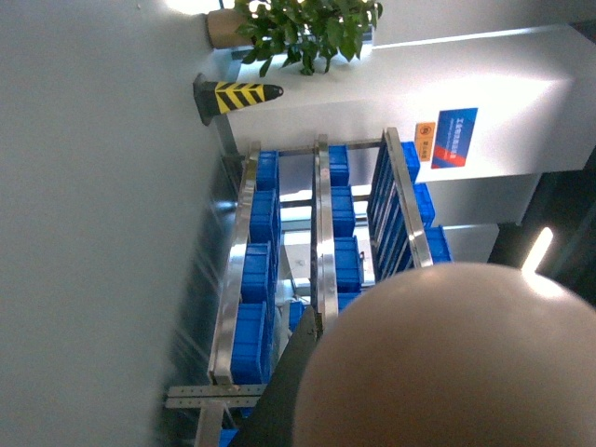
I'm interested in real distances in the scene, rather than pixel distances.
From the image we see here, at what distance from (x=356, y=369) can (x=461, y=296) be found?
26 mm

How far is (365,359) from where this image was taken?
0.07 meters

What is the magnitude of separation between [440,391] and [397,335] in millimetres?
13

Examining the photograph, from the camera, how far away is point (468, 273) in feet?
0.27

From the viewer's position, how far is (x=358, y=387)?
0.07 metres

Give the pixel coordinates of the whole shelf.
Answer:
(317, 270)

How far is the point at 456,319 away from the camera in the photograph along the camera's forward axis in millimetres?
73

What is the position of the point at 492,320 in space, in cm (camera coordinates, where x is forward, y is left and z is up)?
(7.2, -3.5, -1.6)

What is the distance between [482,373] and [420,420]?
0.045 feet

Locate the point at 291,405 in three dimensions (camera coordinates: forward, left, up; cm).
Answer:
(8.2, 0.4, -3.7)

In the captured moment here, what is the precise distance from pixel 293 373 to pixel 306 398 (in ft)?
0.04

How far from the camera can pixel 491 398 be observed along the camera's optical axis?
64 millimetres

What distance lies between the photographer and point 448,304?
0.08 m

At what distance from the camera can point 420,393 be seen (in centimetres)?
6.6

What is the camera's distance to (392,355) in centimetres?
7.2
